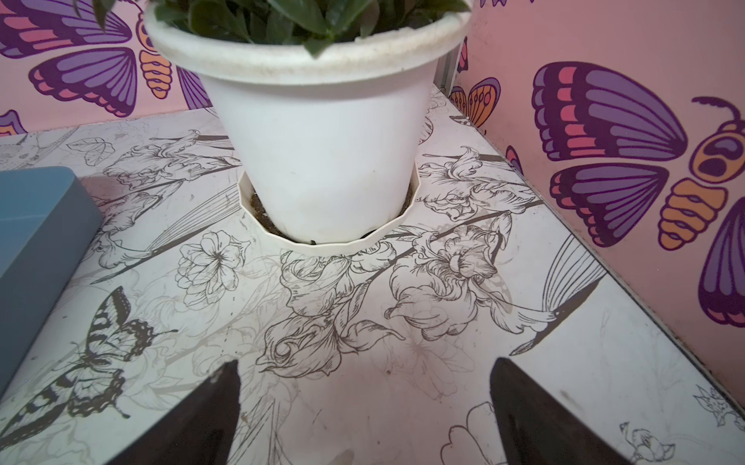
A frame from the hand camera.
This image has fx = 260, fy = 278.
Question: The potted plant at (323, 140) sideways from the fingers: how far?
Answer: Centering the tool tip on the potted plant at (323, 140) calls for a sideways translation of 2.3 cm to the left.

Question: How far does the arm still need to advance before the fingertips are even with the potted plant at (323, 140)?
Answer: In the pointing direction, the distance still to close between the jaws and the potted plant at (323, 140) is 7.3 cm.

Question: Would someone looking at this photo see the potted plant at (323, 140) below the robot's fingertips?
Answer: No.

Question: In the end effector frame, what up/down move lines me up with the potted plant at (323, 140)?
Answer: To bring the jaws onto the potted plant at (323, 140) vertically in the wrist view, the gripper should travel 6.6 cm up.

